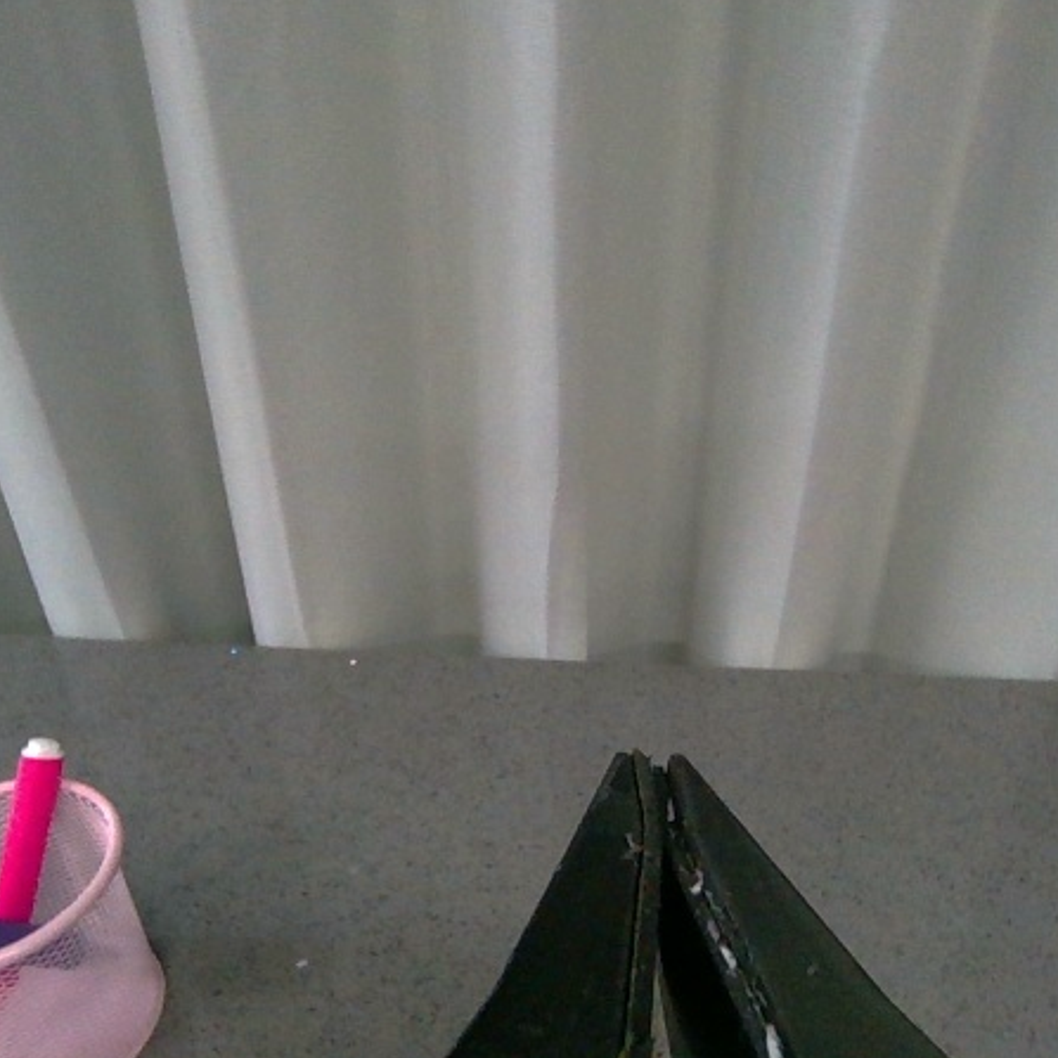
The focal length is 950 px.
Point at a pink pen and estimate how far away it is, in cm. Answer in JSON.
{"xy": [41, 760], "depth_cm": 35.5}
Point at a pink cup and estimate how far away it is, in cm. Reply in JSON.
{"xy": [36, 1021], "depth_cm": 33.0}
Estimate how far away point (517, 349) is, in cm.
51.1
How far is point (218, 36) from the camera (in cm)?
42.1
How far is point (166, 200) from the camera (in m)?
0.53
